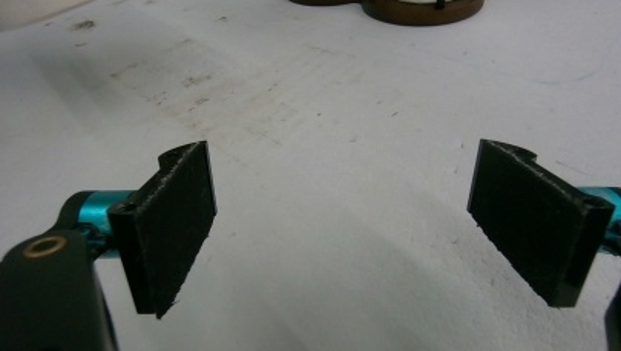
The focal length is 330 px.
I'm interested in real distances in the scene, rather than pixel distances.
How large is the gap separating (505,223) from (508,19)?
244 millimetres

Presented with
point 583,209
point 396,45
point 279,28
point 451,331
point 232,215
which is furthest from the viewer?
point 279,28

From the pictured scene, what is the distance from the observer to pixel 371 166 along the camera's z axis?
0.168 m

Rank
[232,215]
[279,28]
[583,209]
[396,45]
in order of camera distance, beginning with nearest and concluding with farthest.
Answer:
[583,209] < [232,215] < [396,45] < [279,28]

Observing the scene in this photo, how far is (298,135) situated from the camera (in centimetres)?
19.1

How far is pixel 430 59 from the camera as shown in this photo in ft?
0.764

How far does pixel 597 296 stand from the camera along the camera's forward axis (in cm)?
11.2

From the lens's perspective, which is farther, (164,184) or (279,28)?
(279,28)

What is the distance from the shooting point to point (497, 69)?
0.215 meters

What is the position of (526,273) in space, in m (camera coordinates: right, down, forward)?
(0.054, 0.025, 0.082)

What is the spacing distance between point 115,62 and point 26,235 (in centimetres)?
18.0

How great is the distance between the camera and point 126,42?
0.315 m

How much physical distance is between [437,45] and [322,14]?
11.7 centimetres

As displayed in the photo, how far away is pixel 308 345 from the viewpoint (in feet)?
0.374

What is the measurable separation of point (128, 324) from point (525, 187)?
0.141m

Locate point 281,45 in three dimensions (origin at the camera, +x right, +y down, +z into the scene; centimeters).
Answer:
(-2.4, -10.7, 27.4)

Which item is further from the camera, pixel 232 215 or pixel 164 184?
pixel 232 215

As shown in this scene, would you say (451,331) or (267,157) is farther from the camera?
(267,157)

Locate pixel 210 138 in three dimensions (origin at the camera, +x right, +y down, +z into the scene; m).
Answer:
(-0.059, -0.022, 0.199)

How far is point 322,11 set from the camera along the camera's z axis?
313 mm

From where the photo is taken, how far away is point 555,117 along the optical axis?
17.8 centimetres

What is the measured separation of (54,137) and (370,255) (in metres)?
0.217

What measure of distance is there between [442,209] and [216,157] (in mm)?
120
